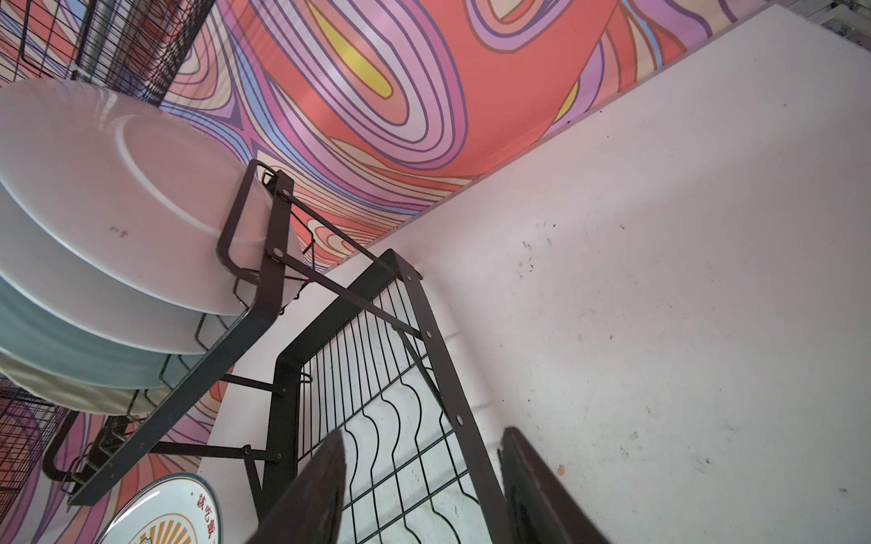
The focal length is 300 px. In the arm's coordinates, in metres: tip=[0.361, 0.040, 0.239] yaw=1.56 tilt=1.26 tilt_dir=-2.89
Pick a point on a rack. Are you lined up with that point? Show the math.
Rack: pixel (397, 375)
Going straight down, the gripper lands at: (598, 501)
Offset right in the image ≈ -0.189 m
Offset up in the image ≈ 0.135 m
Image right, in the arm's axes = (cos(yaw), sin(yaw)) = (cos(1.56), sin(1.56)) = (0.011, 1.000)
Image up, in the arm's axes = (-sin(yaw), cos(yaw)) = (-1.000, 0.011)
Move = offset right × image right + offset up × image up = -0.189 × (0.011, 1.000) + 0.135 × (-1.000, 0.011) = (-0.137, -0.188) m
Target = tip + move = (0.361, 0.040) + (-0.137, -0.188) = (0.224, -0.148) m
Distance to move = √((-0.137)² + (-0.188)²) = 0.233 m
Lined up (within 0.02 m)? 0.233 ≥ 0.02, so no
